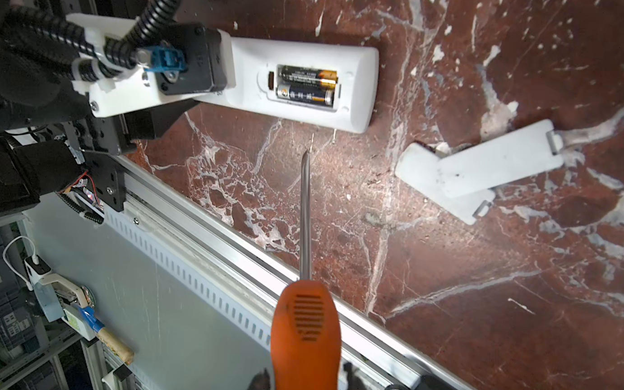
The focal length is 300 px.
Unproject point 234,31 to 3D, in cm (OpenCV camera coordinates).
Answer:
(-6.2, -12.2, 25.1)

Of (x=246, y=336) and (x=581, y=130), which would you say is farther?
(x=246, y=336)

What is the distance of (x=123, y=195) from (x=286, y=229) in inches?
10.37

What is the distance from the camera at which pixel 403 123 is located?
21.0 cm

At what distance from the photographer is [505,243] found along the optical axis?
20.1 centimetres

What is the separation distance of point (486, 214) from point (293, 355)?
170mm

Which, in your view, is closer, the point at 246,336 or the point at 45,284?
the point at 246,336

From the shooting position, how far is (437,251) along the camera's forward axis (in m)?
0.225

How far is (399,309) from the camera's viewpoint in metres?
0.257

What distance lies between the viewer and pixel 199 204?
34.3 cm

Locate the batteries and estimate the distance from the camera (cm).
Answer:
[304, 93], 21.6 cm

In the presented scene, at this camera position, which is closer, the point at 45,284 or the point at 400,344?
the point at 400,344

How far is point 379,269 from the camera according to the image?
0.833 ft

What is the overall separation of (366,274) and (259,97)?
161 mm

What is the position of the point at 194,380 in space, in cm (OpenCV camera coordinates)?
(-20.1, 29.6, 49.6)

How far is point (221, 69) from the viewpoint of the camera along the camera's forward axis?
0.551 feet

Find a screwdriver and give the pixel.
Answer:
(304, 330)

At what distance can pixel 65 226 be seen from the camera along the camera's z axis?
55.3cm

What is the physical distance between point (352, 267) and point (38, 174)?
1.328ft

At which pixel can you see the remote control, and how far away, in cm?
(359, 85), 19.5 cm
